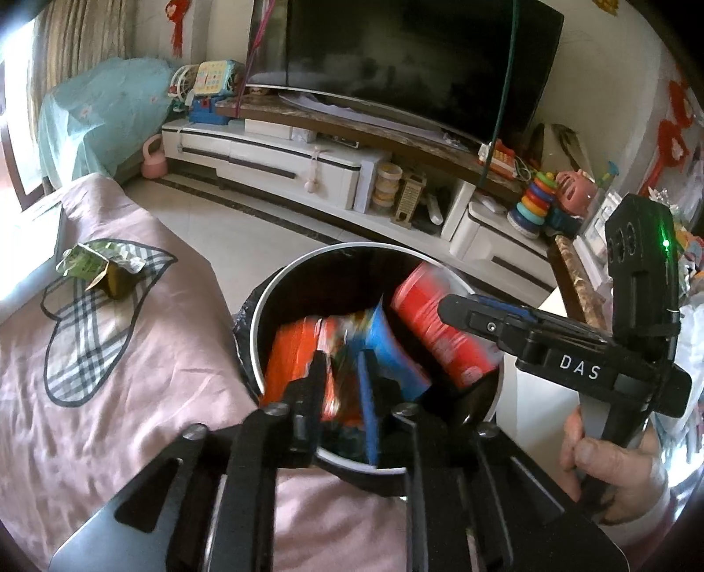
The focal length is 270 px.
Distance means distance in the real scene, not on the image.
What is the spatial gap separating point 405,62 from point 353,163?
1.521ft

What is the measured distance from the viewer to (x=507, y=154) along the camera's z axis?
2.382ft

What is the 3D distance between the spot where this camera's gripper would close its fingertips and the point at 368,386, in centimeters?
3.8

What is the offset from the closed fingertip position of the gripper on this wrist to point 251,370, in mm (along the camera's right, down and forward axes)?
(-60, 21, 45)

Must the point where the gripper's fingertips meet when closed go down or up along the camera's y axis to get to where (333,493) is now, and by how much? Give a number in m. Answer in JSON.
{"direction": "down", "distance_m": 0.092}

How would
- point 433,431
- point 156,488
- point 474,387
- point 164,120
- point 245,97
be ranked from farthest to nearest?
point 164,120
point 245,97
point 474,387
point 433,431
point 156,488

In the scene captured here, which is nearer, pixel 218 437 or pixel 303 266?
pixel 218 437

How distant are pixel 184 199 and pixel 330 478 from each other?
1.366 meters

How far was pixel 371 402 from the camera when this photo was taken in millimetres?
84

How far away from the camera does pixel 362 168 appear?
0.902 meters

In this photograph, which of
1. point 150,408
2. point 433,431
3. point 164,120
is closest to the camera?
point 433,431

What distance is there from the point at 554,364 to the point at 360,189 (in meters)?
0.962

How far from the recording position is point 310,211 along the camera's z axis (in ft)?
3.658

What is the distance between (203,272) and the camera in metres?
0.273

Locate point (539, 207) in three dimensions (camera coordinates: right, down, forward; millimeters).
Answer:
(663, -272, 685)

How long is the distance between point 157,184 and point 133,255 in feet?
4.526

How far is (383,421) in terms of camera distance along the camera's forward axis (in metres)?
0.075

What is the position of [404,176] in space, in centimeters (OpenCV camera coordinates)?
(24.4, -41.9, 92.5)

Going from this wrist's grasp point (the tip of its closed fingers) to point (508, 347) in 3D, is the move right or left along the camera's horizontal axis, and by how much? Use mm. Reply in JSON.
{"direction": "right", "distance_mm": 84}

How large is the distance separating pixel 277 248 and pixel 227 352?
846mm

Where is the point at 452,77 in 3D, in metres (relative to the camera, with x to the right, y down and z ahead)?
(0.404, -0.749, 0.677)

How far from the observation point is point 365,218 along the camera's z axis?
1013 millimetres

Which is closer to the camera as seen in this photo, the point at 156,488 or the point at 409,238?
the point at 156,488

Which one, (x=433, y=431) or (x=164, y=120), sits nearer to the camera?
(x=433, y=431)

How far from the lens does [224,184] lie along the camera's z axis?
3.912 ft

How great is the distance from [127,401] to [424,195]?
117.8 cm

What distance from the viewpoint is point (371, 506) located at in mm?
133
